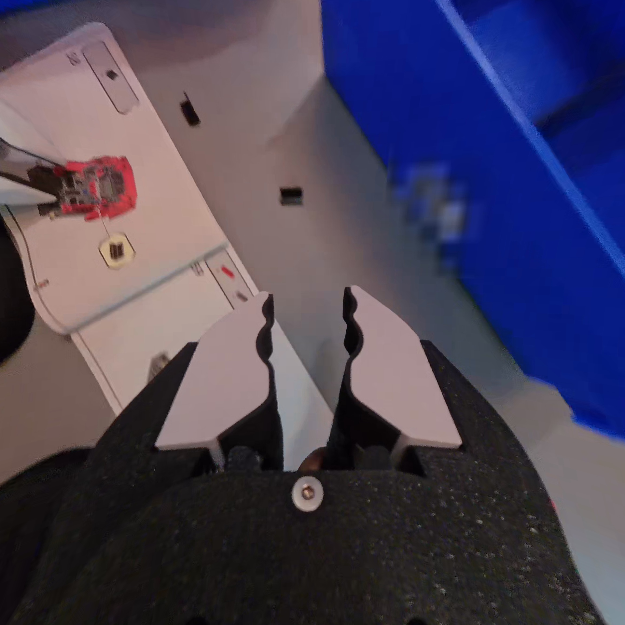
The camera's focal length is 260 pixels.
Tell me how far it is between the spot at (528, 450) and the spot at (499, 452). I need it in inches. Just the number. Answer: 7.1
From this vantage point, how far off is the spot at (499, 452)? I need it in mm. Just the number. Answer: 60
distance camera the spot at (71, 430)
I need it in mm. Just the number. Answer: 181
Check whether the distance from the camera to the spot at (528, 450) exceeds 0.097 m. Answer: yes
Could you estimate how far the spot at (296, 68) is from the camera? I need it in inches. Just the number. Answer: 7.6
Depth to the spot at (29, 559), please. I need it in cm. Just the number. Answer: 15.9
